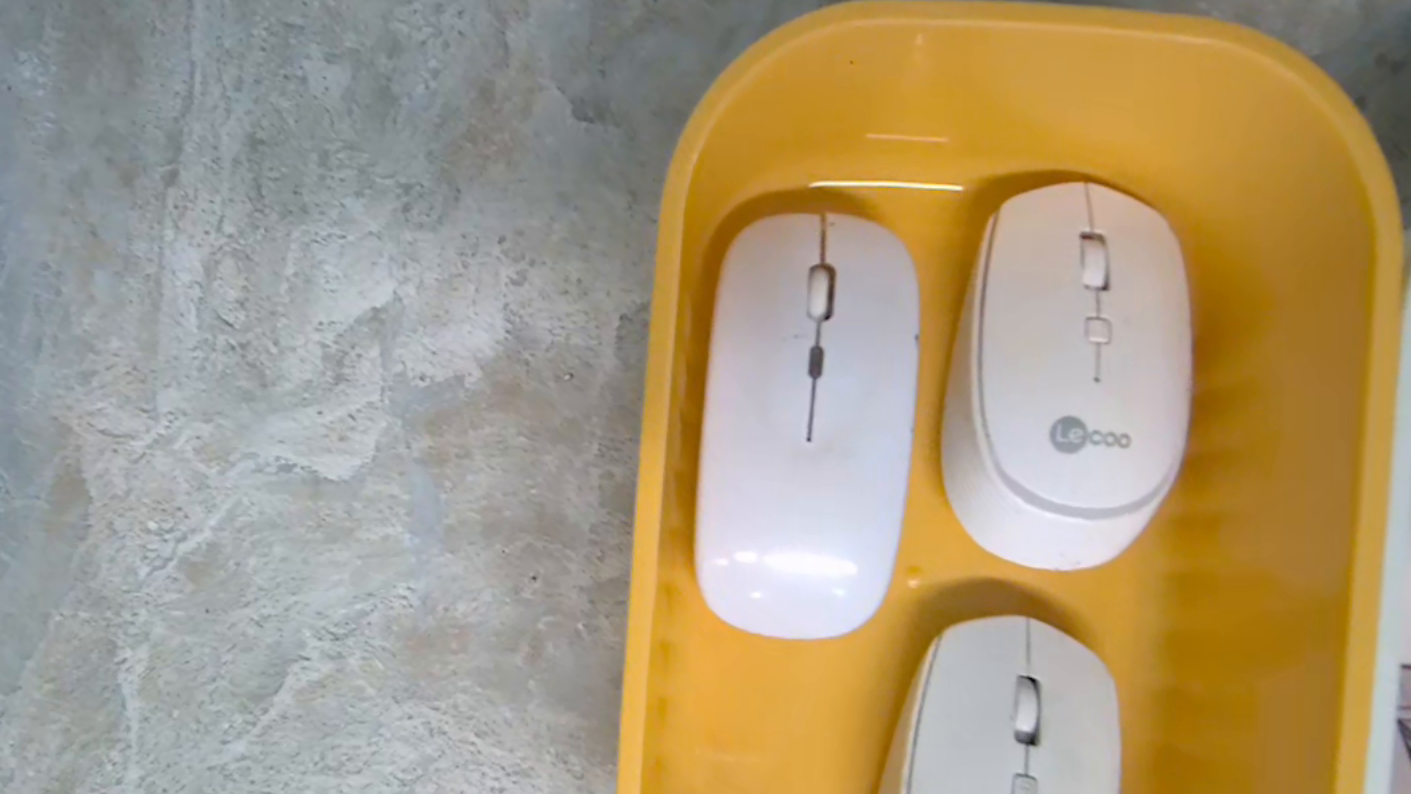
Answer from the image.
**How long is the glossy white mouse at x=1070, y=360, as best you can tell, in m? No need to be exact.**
roughly 0.10 m

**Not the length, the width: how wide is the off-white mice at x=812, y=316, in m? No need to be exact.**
roughly 0.06 m

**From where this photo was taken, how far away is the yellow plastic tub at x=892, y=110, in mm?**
roughly 232 mm

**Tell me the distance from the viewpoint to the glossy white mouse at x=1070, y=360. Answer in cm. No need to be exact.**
roughly 24 cm

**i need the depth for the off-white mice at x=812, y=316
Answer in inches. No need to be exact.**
roughly 10 in

